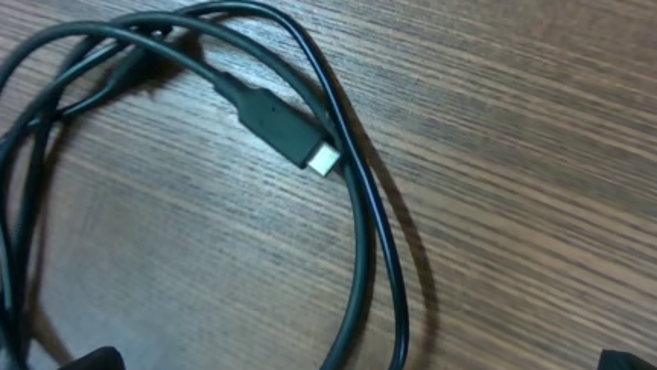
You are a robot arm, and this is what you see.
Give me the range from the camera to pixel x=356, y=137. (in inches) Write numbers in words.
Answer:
five inches
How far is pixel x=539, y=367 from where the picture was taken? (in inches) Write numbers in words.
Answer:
five inches
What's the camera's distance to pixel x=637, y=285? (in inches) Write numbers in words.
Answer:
four inches
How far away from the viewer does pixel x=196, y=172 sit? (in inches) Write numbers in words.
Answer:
six inches
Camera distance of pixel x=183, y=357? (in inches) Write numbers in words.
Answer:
six inches
